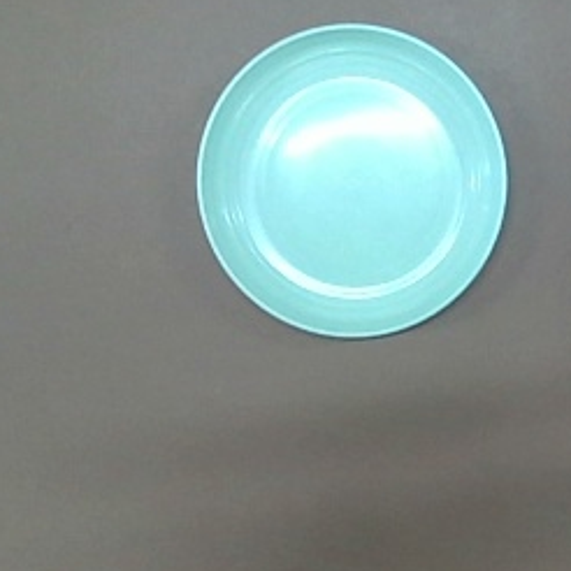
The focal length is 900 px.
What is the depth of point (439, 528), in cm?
62.2
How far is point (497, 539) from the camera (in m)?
0.62
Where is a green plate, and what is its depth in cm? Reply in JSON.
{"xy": [351, 179], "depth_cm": 58.5}
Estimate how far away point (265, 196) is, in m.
0.59
